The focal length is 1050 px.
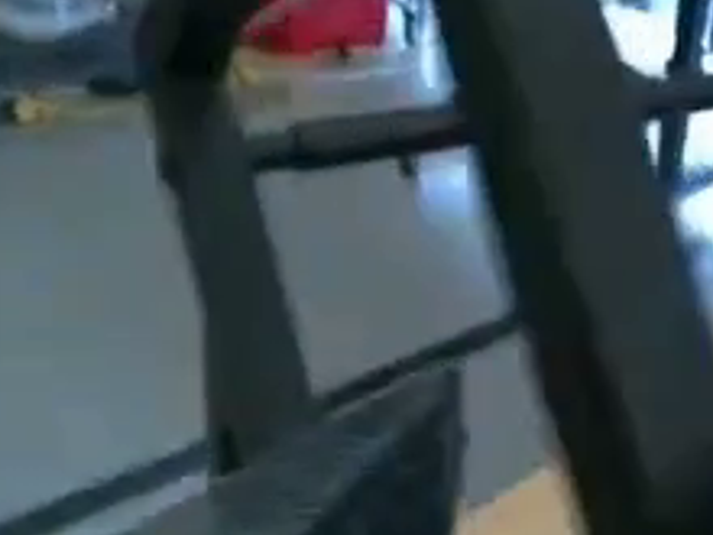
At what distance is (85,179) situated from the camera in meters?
2.743

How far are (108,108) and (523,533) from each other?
2920 mm

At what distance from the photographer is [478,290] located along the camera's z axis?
243.6cm

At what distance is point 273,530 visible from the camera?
75mm

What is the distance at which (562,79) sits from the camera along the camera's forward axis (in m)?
0.101

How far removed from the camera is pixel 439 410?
93 mm

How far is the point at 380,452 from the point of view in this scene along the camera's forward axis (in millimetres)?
85

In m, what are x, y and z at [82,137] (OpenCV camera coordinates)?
(-0.677, -0.337, 2.962)

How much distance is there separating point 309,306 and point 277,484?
2306mm

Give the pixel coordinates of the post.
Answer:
[555, 264]

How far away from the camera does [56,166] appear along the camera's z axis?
2.804 meters

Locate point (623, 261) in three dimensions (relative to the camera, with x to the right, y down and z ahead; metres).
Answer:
(0.026, -0.001, 0.099)

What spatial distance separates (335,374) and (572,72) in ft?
6.826

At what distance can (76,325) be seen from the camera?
2.217 meters

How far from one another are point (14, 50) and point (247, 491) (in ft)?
10.947
